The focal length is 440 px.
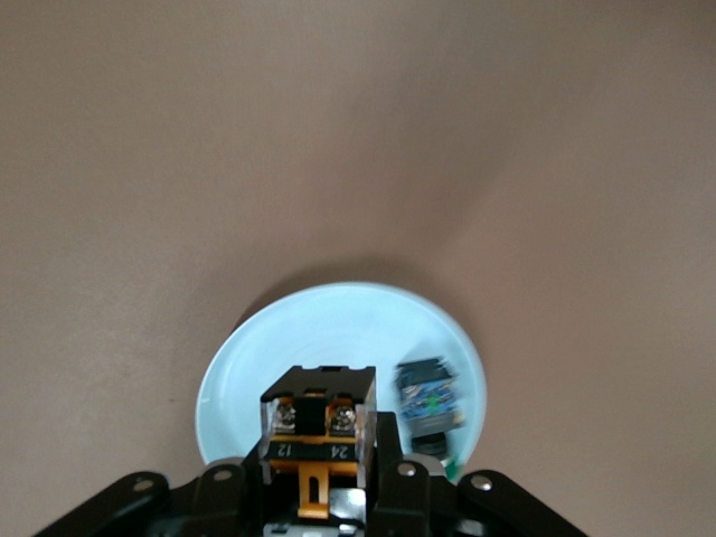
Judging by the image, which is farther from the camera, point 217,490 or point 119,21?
point 119,21

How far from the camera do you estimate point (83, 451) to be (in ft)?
0.931

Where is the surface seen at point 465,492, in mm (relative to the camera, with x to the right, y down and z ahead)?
(26, 54, 106)

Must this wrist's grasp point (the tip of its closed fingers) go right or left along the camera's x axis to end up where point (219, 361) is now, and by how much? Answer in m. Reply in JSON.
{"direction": "left", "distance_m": 0.077}

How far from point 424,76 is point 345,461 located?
0.215 meters

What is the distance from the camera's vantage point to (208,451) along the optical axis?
27.9cm

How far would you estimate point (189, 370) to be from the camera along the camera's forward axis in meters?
0.278

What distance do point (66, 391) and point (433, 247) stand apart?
0.249 metres

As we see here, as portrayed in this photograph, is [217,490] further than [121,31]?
No

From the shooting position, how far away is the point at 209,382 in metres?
0.269

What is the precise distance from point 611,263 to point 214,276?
0.864ft

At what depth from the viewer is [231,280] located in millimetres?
265

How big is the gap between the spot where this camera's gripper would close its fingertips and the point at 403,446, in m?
0.147

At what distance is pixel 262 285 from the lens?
269 mm

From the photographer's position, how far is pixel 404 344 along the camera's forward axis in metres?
0.288

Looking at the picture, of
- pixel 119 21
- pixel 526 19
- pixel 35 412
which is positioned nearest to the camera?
pixel 119 21

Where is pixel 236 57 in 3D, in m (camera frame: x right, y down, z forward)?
(-0.067, -0.116, 0.232)

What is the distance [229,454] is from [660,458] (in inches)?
13.38

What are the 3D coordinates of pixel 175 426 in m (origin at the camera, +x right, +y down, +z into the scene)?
(-0.124, 0.102, 0.287)

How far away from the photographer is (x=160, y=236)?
0.253m

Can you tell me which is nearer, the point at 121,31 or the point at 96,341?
the point at 121,31

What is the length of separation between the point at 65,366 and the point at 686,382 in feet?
1.447

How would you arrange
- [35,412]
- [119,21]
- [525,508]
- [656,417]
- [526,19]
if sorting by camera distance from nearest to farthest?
[525,508] < [119,21] < [526,19] < [35,412] < [656,417]

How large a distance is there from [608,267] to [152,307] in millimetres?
300

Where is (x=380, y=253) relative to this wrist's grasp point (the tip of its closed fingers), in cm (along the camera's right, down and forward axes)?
(2.3, -7.5, 10.8)

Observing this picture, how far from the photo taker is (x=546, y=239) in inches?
11.21

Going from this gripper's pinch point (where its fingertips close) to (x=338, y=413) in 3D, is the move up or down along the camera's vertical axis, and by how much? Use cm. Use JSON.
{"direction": "up", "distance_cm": 2.3}
